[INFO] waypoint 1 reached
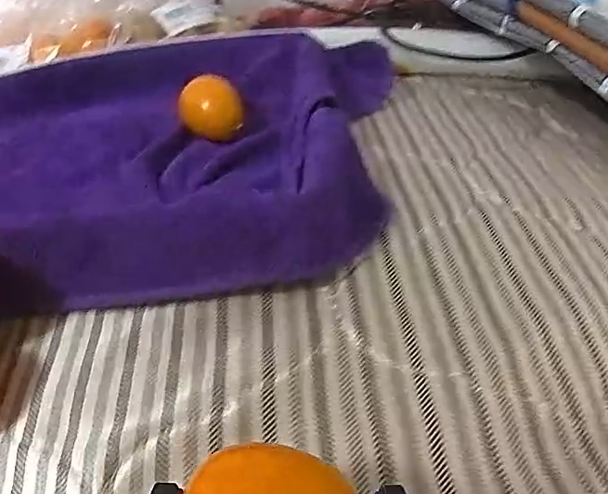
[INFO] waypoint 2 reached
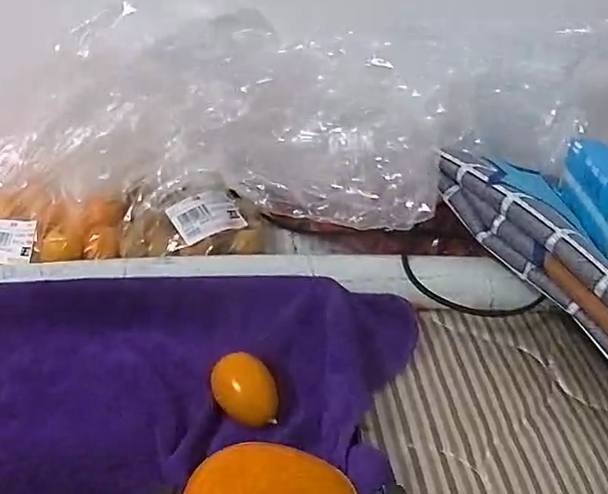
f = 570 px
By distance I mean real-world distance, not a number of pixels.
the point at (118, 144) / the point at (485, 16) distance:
14 inches
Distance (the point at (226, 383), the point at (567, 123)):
16 inches
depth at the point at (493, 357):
14 inches
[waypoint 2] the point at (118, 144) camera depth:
18 inches
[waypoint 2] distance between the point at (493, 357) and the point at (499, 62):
11 inches
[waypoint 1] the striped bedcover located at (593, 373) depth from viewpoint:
7 inches
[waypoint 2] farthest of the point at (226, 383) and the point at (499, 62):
The point at (499, 62)
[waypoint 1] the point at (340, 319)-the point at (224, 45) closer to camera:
The point at (340, 319)
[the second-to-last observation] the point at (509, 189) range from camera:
10 inches
